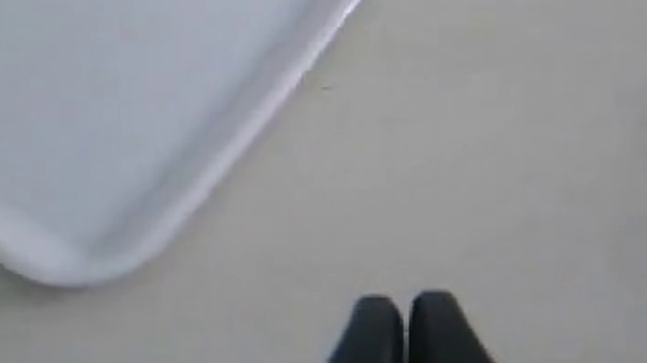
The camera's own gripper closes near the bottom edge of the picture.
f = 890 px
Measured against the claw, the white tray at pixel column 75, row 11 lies left.
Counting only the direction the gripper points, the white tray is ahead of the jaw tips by 27.6 centimetres.
